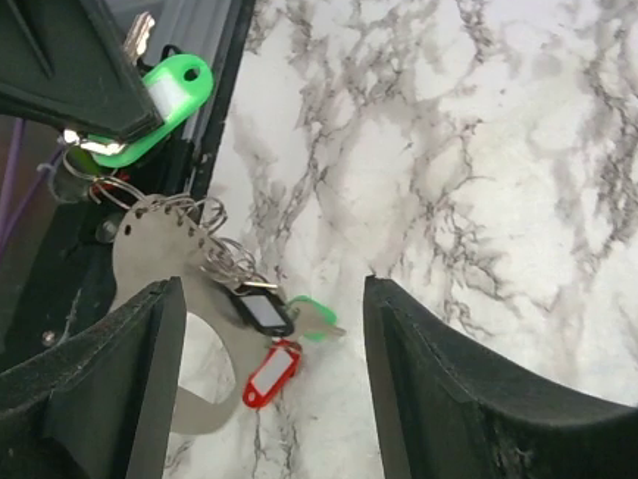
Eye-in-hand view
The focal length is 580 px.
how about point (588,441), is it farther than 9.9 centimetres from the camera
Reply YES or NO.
NO
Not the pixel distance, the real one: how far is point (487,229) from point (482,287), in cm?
4.2 centimetres
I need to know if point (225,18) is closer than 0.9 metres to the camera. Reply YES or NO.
YES
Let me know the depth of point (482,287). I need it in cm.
36.0 centimetres
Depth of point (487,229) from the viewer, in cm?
38.0 centimetres
